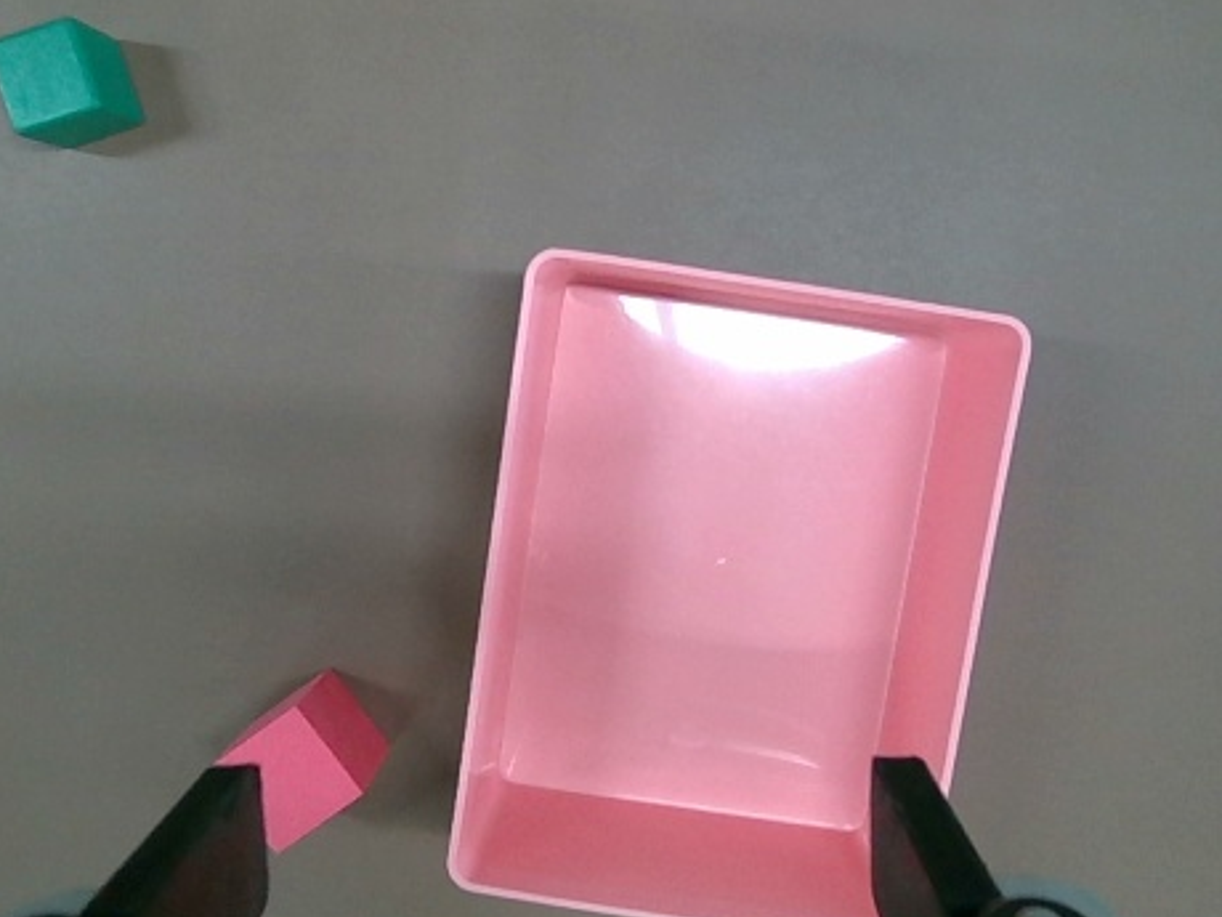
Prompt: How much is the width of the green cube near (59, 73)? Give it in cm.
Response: About 6.4 centimetres, judging by the image.

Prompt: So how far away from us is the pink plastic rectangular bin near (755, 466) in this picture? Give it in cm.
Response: I'd estimate 58.4 centimetres.

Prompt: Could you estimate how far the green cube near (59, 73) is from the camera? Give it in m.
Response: 0.526 metres from the camera.

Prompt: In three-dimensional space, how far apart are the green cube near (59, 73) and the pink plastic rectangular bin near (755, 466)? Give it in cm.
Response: Roughly 42.3 centimetres.

